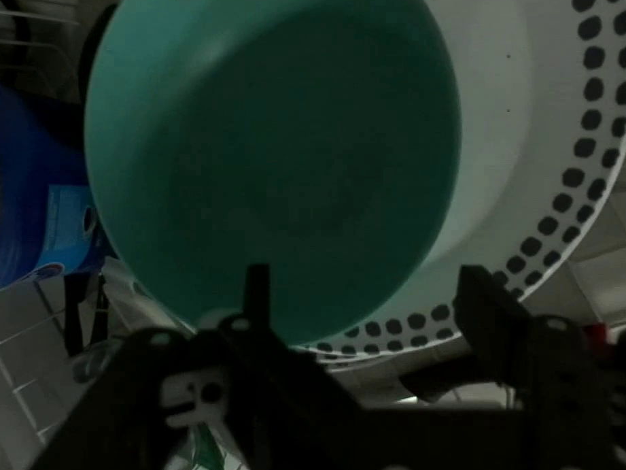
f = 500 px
Question: Work out how far the plate seen at 484,194 is from the camera's viewpoint. Answer in a sentence.
Answer: The plate seen at 484,194 sits about 23.9 cm away.

Question: The bowl seen at 281,153 — depth? Answer in a sentence.
Answer: The camera is 25.4 cm from the bowl seen at 281,153.

Question: Depth to pixel 165,160, please. Tell me briefly.
Answer: Estimated at 25.6 cm.

Question: how far between the bowl seen at 281,153 and the plate seen at 484,194
Answer in a sentence.
Answer: They're about 9.9 cm apart.

Question: what depth is pixel 228,183 at
Tell me briefly.
Answer: Close to 26.3 cm.

